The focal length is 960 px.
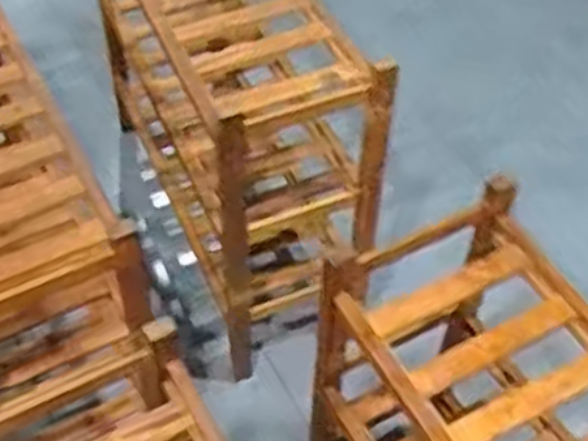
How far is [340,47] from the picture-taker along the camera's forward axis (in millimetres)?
1541

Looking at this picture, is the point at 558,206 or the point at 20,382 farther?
the point at 558,206

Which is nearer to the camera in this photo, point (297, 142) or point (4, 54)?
point (4, 54)

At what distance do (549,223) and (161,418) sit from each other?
1.398 metres

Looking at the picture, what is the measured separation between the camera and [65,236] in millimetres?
1220

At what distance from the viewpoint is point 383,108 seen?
4.650ft

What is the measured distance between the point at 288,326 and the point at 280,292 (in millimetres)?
141

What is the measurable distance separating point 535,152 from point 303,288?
2.823 feet

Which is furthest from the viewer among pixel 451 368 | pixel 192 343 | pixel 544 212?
pixel 544 212

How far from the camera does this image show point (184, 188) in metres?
1.958

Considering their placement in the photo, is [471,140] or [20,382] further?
[471,140]

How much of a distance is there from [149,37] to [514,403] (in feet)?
3.768

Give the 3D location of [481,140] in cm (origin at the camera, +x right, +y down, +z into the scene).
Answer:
(47.1, -20.2, 242.0)

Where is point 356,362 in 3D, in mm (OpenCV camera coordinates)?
(87, 198, 1351)

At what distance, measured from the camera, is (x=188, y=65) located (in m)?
1.659

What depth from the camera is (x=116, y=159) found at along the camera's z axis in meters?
2.375

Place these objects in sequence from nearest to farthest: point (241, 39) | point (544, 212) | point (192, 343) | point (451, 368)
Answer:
point (451, 368)
point (241, 39)
point (192, 343)
point (544, 212)

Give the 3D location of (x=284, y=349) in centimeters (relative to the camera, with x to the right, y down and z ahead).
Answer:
(-1.8, 25.0, 187.0)

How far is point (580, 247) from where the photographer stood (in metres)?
2.194

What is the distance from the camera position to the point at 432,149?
2425mm

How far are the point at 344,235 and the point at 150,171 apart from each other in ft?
2.106

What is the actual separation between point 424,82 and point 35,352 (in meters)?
1.406

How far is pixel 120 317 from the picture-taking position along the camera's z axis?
4.672 ft
